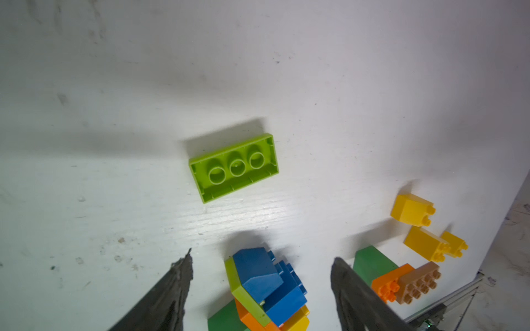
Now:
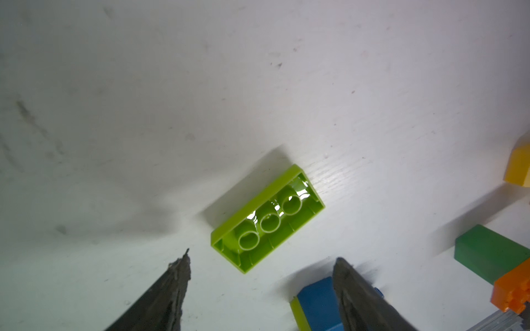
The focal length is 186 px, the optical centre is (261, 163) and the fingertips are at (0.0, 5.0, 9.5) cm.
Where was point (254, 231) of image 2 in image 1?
[223, 168]
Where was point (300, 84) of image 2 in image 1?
[286, 81]
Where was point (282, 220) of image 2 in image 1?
[247, 170]
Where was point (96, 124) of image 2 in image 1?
[140, 32]
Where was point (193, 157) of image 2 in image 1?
[199, 93]
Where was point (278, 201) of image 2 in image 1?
[247, 154]
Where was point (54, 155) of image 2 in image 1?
[94, 35]
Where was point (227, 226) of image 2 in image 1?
[204, 156]
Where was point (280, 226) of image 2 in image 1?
[243, 174]
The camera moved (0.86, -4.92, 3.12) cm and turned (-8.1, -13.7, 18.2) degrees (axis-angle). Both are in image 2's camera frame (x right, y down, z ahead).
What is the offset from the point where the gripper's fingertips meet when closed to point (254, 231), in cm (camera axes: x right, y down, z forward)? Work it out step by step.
In image 1: (223, 168)
Lens distortion: small
Corrected for the turn = (223, 168) rotated by (8.1, 13.7, -18.2) degrees = (267, 147)
Shift in y = 147 − 231 = -84 px
Pixels from centre = 147 − 163 = -16 px
Depth = (focal length × move down − pixels from centre × move ahead) / shift = (186 × (-4.92) − (-16) × 3.12) / (-84) = (-915.12 − (-49.92)) / (-84) = -865.2 / (-84) = 10.3 cm
Right of the camera ≈ -0.4 cm
Down from the camera ≈ 3.5 cm
Offset = (right, down, depth) − fingertips = (-0.4, 3.5, 10.3) − (0.0, 5.0, 9.5) = (-0.4, -1.5, 0.8) cm
If I closed now, would that point be between the fingertips? maybe
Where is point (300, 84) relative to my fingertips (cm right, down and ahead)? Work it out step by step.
In image 1: (286, 81)
Lens distortion: small
Corrected for the turn = (286, 81) rotated by (8.1, 13.7, -18.2) degrees = (301, 31)
Shift in y = 31 − 84 = -53 px
Pixels from centre = 31 − 163 = -132 px
Depth = (focal length × move down − pixels from centre × move ahead) / shift = (186 × (-4.92) − (-132) × 3.12) / (-53) = (-915.12 − (-411.84)) / (-53) = -503.28 / (-53) = 9.5 cm
Right of the camera ≈ 2.0 cm
Down from the camera ≈ -3.8 cm
Offset = (right, down, depth) − fingertips = (2.0, -3.8, 9.5) − (0.0, 5.0, 9.5) = (2.0, -8.8, 0.0) cm
If I closed now, would that point be between the fingertips? no
